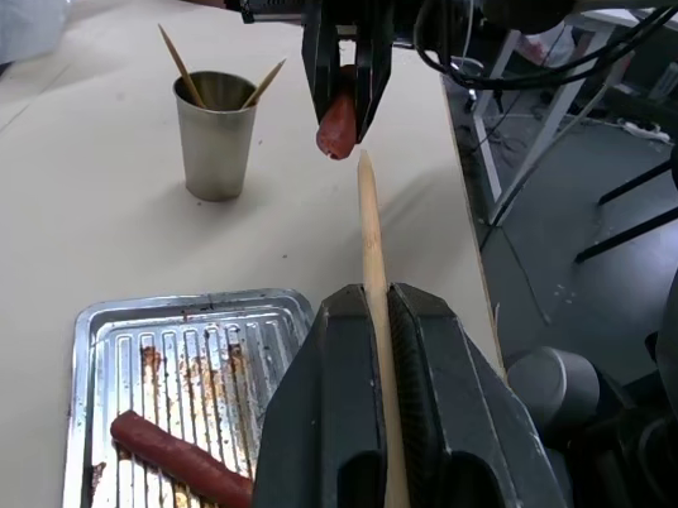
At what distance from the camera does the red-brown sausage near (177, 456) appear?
Roughly 23.2 cm from the viewpoint.
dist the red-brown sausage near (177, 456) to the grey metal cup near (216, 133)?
Roughly 22.3 cm in a straight line.
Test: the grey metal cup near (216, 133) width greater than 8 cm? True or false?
False.
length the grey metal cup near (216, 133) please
I'd put the grey metal cup near (216, 133) at 9.7 cm.
